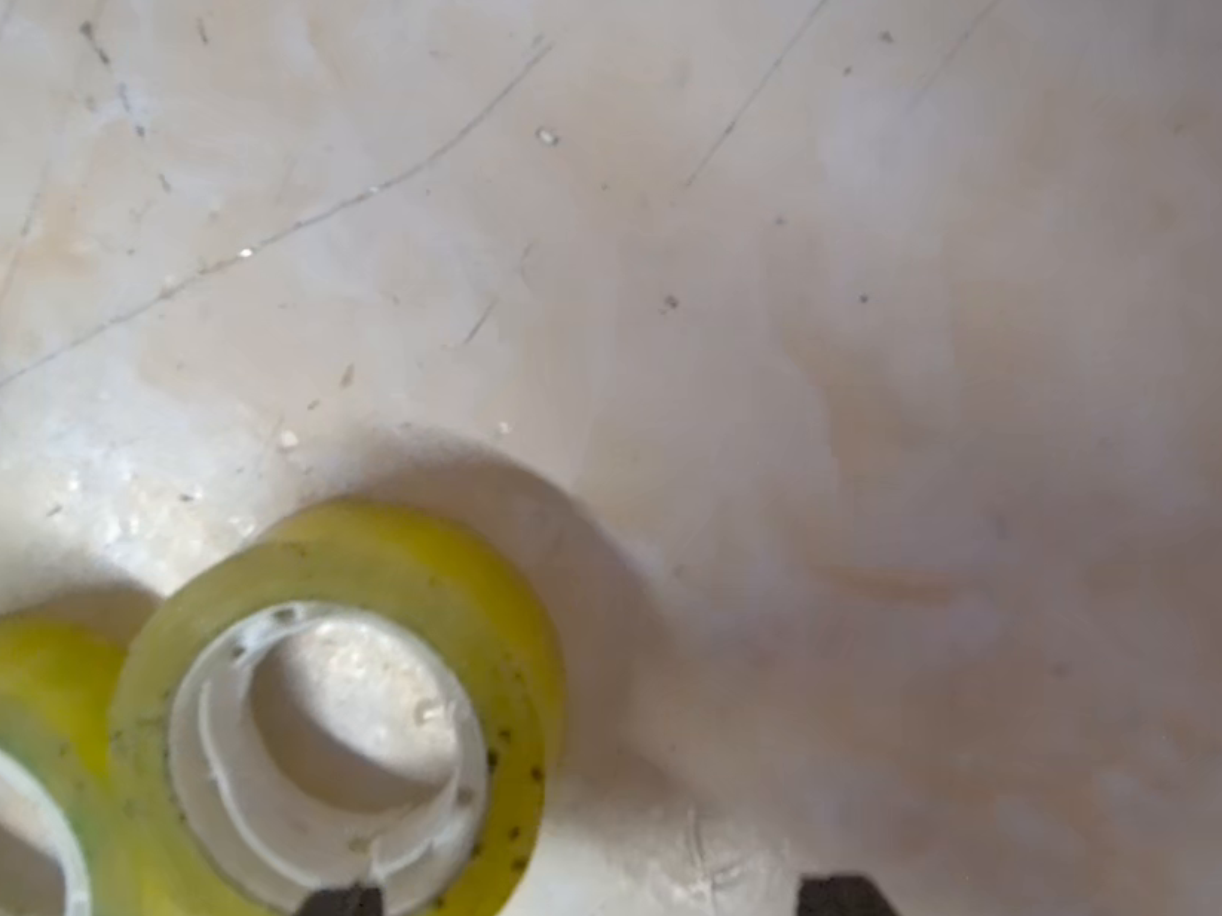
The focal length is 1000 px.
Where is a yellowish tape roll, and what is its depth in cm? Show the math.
Position in the image: (376, 573)
Opposite edges: (114, 703), (556, 759)
Apparent size = sqrt((556 - 114)**2 + (759 - 703)**2) = 446 px
Actual size ~ 4.9 cm
Depth = focal length * actual size / apparent size = 1000 * 4.9 / 446 = 11.0 cm
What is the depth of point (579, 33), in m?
0.116
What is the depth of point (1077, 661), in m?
0.117
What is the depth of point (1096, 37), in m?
0.110
